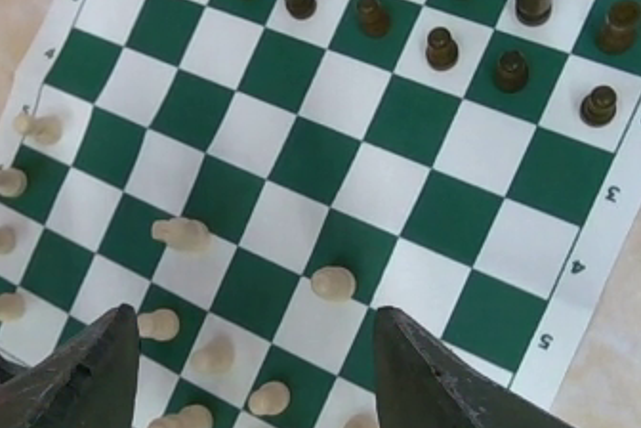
If the camera swivels sideways, in which direction, left or right, is the smooth cream-white pawn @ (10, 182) lost before it is ever centred?
a. right
b. left
a
Suppose the smooth cream-white pawn were carried across to the other side of the gripper. Would the gripper then be to the right of it, as the camera sees it?
a. no
b. yes
a
To remove the part of the board @ (475, 207) from the shot by discarding one half, left or right, which half goes?
a. right
b. left
a
